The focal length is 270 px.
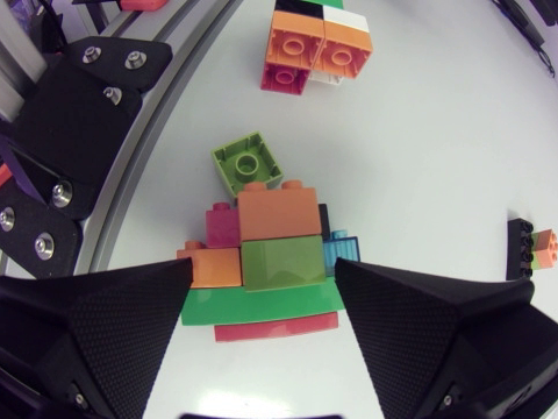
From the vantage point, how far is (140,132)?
0.439 feet

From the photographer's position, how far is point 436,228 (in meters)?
0.185

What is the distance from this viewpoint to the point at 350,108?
19.4 centimetres

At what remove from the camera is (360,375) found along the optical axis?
15.2cm

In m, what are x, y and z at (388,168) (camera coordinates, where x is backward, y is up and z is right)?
(-0.188, 0.031, 0.084)

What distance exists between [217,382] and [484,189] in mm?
282

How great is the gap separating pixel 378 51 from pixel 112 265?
11.56 inches

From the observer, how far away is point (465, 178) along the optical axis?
20.3cm

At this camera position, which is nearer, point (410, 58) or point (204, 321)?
point (204, 321)

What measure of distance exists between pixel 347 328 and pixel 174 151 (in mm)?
163

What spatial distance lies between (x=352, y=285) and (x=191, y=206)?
0.108m

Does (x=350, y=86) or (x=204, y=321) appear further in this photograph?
(x=350, y=86)

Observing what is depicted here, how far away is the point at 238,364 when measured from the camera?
0.468 ft

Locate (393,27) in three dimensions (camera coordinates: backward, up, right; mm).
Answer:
(-235, 211, 138)

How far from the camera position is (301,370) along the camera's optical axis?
0.148 metres

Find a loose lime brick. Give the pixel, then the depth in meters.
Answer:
(247, 163), 0.154 meters

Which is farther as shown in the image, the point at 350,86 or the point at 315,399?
the point at 350,86

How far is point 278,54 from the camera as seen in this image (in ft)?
0.483
